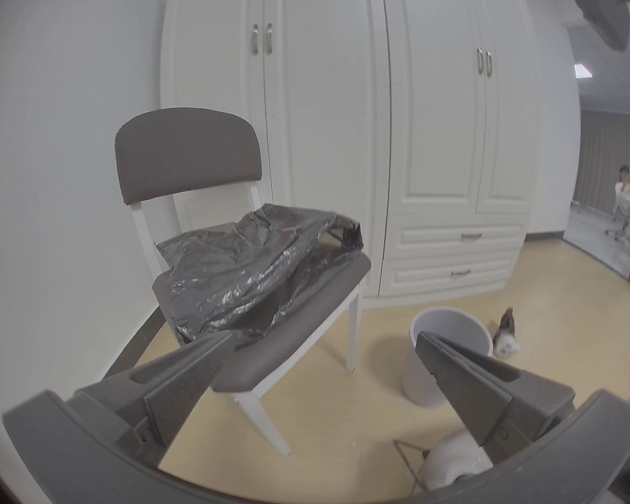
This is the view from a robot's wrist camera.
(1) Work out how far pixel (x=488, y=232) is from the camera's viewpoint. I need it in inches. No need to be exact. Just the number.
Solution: 28
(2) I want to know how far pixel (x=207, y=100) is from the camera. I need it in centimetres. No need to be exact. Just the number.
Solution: 51
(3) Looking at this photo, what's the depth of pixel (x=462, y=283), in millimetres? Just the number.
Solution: 832
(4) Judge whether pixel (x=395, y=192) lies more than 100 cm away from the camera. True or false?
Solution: False
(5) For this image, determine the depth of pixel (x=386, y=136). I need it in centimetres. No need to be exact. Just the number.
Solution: 56
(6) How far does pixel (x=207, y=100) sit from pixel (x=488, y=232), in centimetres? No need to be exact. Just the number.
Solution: 122
